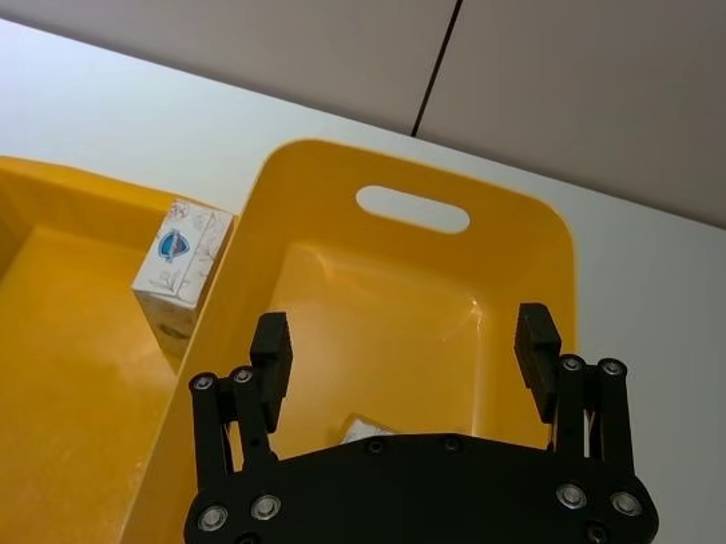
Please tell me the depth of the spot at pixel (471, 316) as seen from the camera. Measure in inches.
17.1 inches
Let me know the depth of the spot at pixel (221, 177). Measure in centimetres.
44.1 centimetres
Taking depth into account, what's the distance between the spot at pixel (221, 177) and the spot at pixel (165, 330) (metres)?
0.158 metres
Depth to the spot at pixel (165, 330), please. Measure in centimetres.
33.4 centimetres
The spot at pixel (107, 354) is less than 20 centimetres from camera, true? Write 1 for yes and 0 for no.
0
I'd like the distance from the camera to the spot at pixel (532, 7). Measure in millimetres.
366 millimetres
